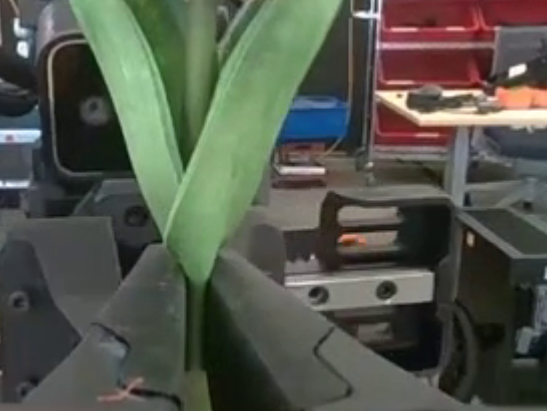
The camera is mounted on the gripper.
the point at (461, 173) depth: 3.1 meters
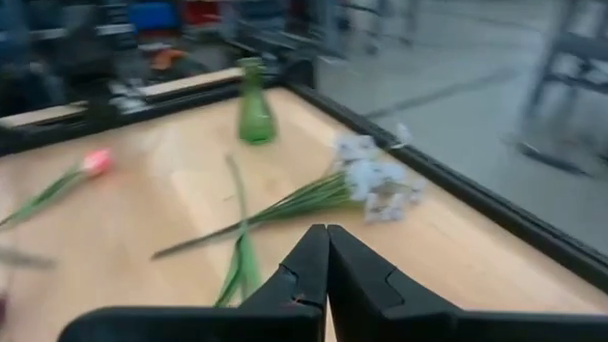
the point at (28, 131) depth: 0.6 meters
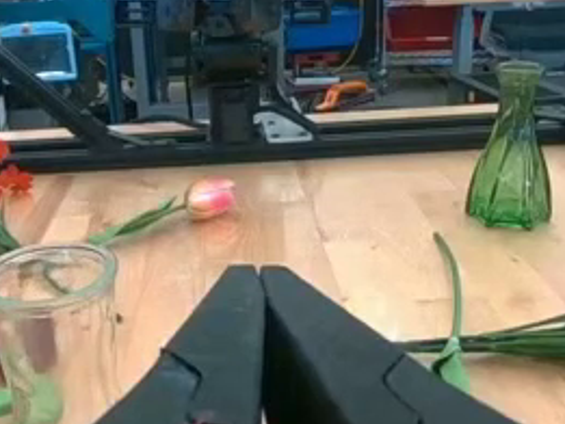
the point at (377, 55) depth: 4.0 meters
